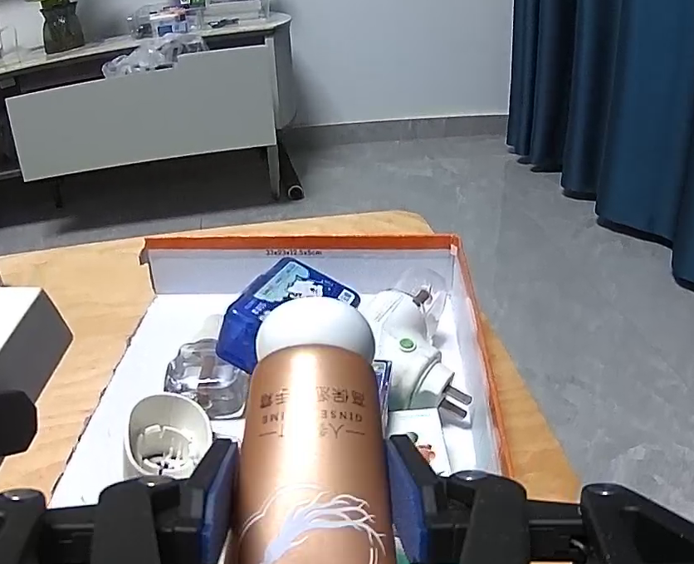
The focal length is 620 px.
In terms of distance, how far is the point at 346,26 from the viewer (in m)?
1.761

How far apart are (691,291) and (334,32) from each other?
1.235 m

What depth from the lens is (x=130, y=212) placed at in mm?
1568

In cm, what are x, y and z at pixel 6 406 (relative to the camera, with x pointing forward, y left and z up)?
(15.2, 9.5, -3.4)

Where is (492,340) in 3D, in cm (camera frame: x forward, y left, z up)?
(39.2, -9.4, -3.8)

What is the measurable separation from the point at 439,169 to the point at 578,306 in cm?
72.9

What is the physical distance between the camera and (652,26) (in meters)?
1.155

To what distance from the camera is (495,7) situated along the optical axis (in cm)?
177.5

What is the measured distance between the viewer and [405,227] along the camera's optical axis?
1.839 feet

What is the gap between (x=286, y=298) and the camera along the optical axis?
14.42 inches

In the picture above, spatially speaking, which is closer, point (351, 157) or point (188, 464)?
point (188, 464)

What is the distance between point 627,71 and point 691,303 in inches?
21.06

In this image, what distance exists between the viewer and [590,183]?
1.551m

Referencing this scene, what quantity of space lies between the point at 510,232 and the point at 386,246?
104.1cm

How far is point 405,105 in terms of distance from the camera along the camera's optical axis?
1.928 meters

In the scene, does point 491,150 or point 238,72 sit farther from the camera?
point 491,150

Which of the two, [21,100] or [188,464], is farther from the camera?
[21,100]

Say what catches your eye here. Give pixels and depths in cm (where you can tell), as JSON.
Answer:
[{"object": "blue packet", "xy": [275, 294]}, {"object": "white cup", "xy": [170, 434], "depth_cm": 28.0}, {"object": "copper-coloured bottle", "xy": [311, 468], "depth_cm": 12.0}]
